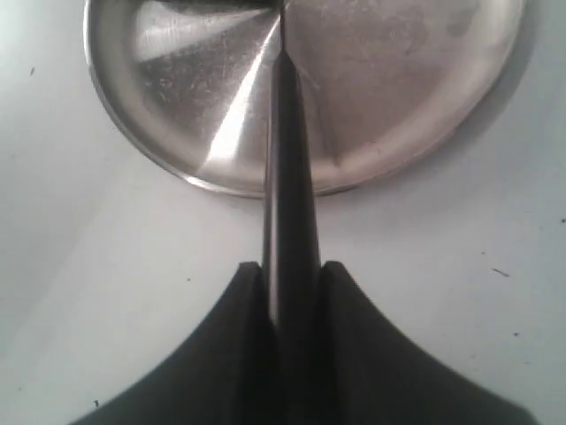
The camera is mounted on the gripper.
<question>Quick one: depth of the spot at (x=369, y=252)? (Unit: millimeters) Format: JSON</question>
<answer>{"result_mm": 226}</answer>
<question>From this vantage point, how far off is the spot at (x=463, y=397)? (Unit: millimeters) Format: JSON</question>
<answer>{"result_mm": 62}</answer>
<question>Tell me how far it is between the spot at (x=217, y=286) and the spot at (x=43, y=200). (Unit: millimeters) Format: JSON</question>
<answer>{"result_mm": 123}</answer>
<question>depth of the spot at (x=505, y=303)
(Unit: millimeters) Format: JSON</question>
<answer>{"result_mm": 210}</answer>
